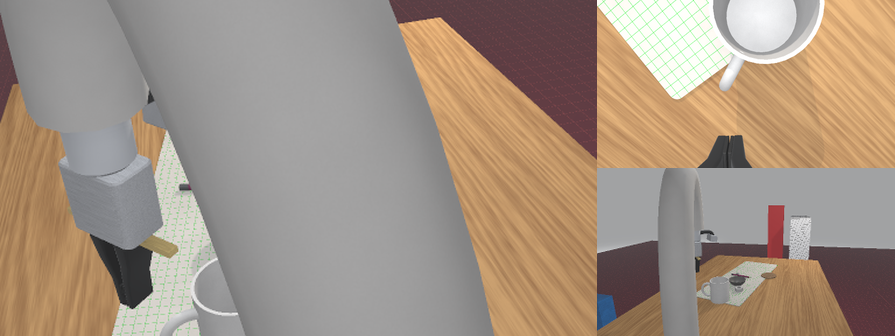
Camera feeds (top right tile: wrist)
[request] Give the end-effector-frame move to the mug located at (763, 30), all three parts.
[reply] 2.7 cm to the right; 7.3 cm up; 12.3 cm forward
